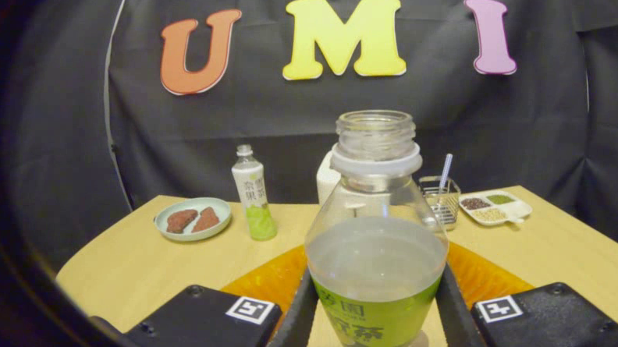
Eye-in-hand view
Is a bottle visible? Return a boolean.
True
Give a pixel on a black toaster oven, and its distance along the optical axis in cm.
I can't answer that: there isn't a black toaster oven in the photo.
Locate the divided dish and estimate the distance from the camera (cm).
x=495, y=207, 46 cm
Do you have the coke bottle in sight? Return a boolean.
False
